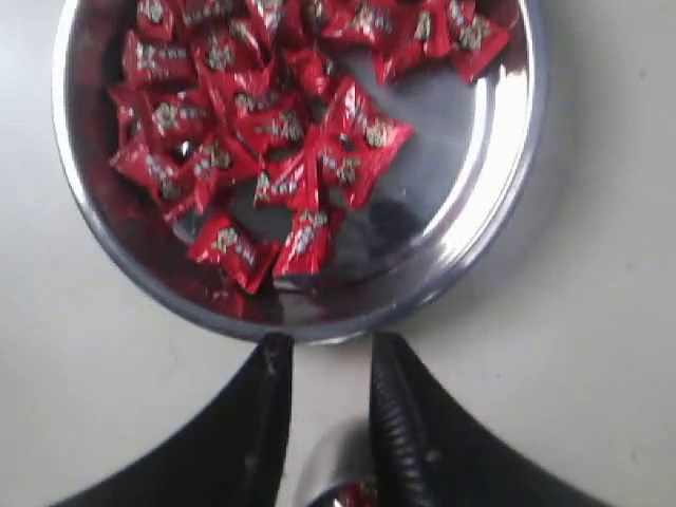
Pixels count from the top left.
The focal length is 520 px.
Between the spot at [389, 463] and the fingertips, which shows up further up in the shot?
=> In the shot, the fingertips appear further up.
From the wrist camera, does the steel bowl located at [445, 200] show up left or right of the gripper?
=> For the steel bowl located at [445, 200], it's right.
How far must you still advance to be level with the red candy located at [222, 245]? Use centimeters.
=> Around 14.6 cm to go.
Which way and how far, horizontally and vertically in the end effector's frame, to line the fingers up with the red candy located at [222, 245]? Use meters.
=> You'd move 0.056 m to the left and 0.027 m down.
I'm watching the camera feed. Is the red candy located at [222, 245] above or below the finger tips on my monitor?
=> The red candy located at [222, 245] appears above the finger tips in the picture.
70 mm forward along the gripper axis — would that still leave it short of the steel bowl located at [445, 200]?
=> Yes.
